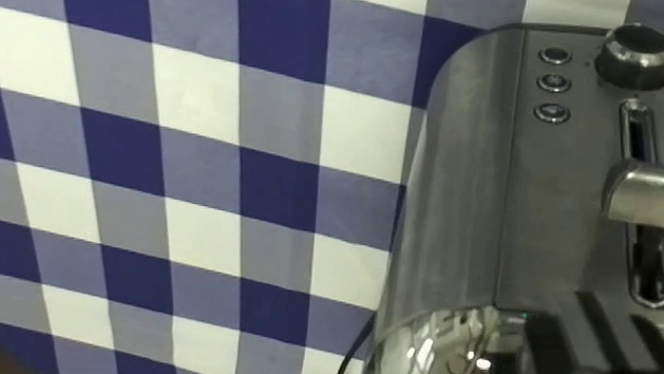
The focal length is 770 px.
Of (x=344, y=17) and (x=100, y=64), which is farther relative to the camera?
(x=100, y=64)

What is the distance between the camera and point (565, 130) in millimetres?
248

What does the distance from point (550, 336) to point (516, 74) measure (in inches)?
5.75

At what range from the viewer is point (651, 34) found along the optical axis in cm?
26.6

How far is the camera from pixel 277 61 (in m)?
0.362

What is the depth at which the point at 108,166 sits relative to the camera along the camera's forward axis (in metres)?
0.423

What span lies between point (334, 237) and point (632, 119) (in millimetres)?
194

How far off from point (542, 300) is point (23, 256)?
36.5 centimetres

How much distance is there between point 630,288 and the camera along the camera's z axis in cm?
19.2

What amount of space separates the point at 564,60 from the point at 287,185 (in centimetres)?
16.7

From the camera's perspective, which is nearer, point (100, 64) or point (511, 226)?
point (511, 226)

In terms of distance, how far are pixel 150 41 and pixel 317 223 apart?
116 mm

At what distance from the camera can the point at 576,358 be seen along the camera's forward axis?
133 mm

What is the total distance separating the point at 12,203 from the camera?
1.498ft

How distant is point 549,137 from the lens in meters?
0.245

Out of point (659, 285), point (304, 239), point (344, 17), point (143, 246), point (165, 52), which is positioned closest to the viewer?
point (659, 285)

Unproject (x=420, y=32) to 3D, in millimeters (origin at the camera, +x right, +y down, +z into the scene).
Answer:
(38, -65, 334)

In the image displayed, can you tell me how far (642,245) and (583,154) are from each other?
4.6 cm

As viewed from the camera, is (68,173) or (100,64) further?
(68,173)

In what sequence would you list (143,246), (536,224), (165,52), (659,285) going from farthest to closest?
(143,246) → (165,52) → (536,224) → (659,285)

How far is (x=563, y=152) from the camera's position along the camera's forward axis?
23.9 cm

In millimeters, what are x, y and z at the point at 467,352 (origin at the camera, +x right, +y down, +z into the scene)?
(36, 44, 199)

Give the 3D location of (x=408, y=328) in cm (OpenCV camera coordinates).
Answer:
(2.1, 3.9, 21.1)
